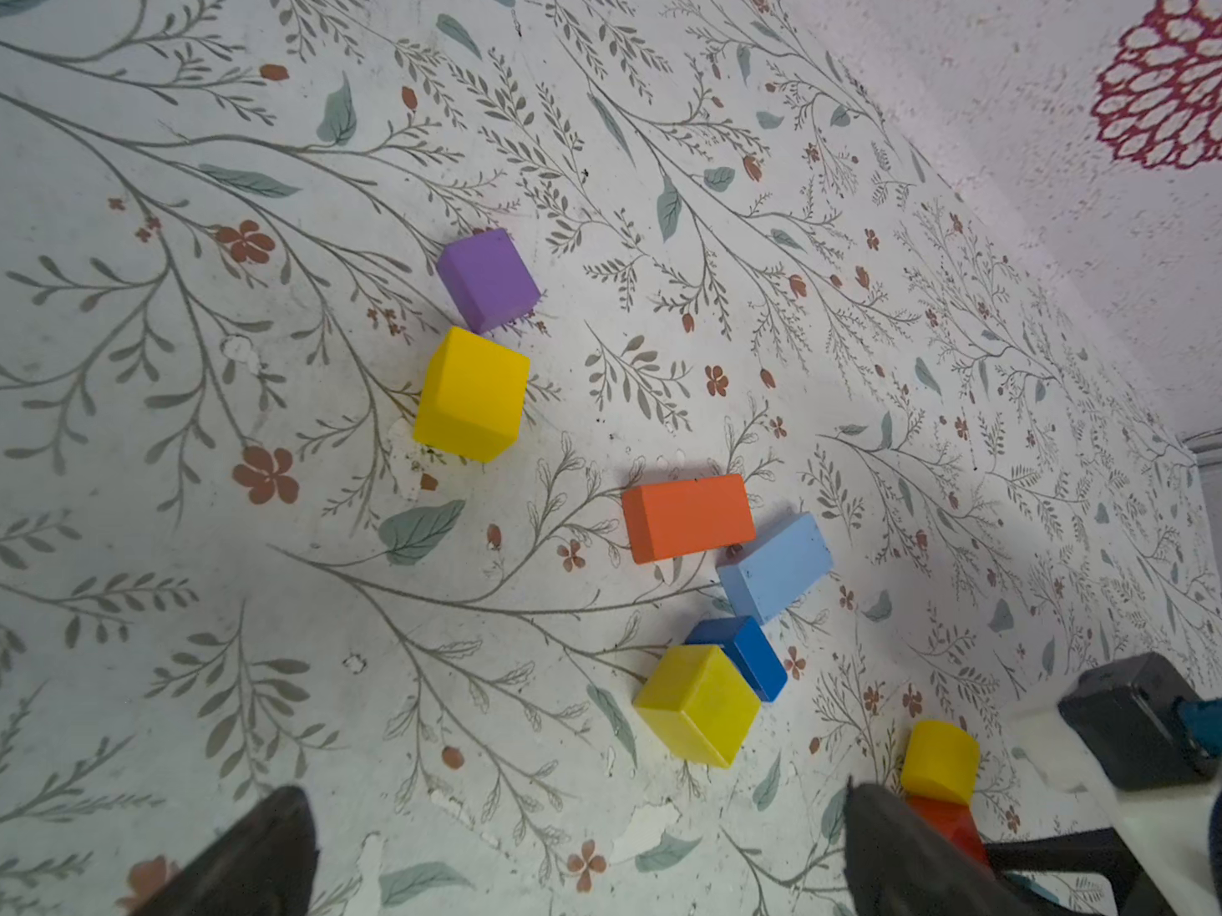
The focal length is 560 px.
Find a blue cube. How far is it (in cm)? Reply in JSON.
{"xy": [735, 635], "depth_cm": 22.1}
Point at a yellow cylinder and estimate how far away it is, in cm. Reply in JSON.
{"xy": [941, 753], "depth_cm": 27.7}
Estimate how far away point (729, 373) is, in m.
0.295
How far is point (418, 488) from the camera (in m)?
0.200
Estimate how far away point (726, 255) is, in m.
0.316
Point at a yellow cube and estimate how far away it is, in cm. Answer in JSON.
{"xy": [474, 394], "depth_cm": 18.6}
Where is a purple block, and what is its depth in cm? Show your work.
Position in the image: (490, 283)
Edge pixels: (452, 297), (522, 261)
Span in pixels = √((522 − 452)² + (297 − 261)²) = 79 px
Actual span ≈ 3.1 cm
Depth = focal length × actual span ÷ span in pixels = 560 × 3.1 ÷ 79 = 22.0 cm
